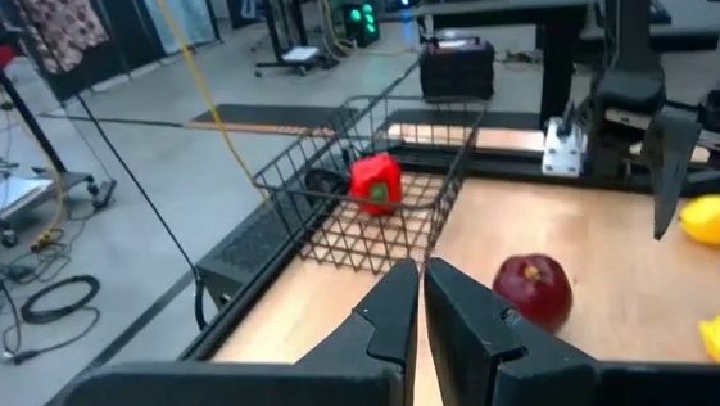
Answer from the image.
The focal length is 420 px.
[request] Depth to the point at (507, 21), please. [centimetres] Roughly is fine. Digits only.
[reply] 108
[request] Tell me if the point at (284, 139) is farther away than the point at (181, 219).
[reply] Yes.
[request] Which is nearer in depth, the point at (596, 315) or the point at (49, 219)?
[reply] point at (596, 315)
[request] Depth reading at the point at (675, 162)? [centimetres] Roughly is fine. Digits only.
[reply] 26
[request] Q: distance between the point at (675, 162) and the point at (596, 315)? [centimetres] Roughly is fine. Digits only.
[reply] 20
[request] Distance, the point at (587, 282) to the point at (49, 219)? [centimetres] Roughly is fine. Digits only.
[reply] 301
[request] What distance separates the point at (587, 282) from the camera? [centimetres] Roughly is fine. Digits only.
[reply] 43
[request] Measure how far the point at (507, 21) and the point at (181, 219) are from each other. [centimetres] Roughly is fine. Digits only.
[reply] 197
